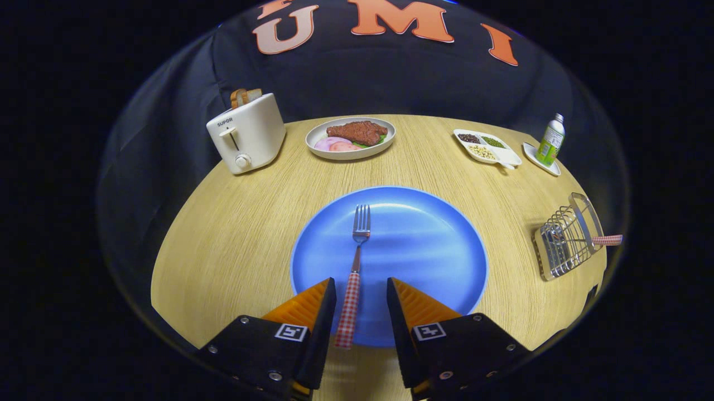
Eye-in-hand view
Distance from camera to the white toaster at (247,132) minus distance to the blue plate at (424,250): what is it, in m?
0.082 m.
Tell me the distance from the camera to the round wooden table at (234,239). Use m.
0.221 m.
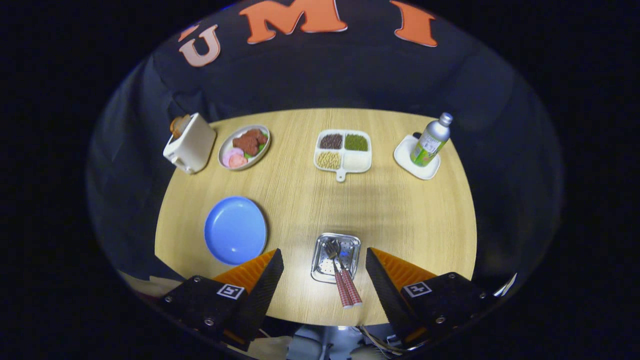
Distance from camera to the small handle at (341,177) minus distance to the green label at (430,141): what is it, in m?
0.103 m.
Tell me the distance from the camera to the round light-wood table at (400,215). Use m.
0.349 m.
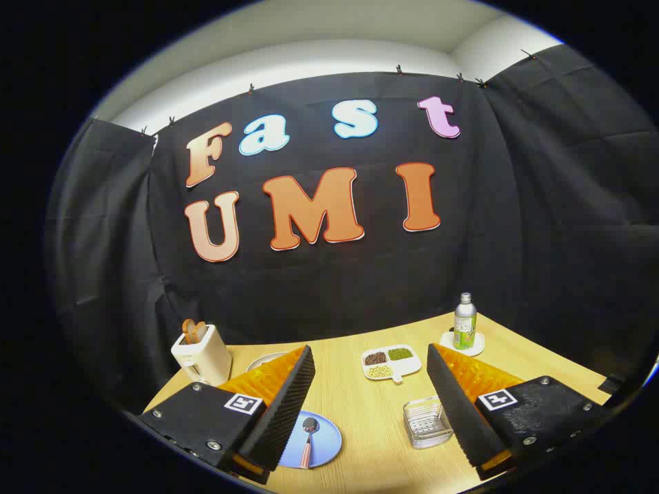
Distance from camera to the point at (344,269) minus distance to the metal bottle at (464,323): what is it, in m?
0.401 m.
Tell me the distance from the camera to the white toaster at (202,356). Use m.
0.463 m.
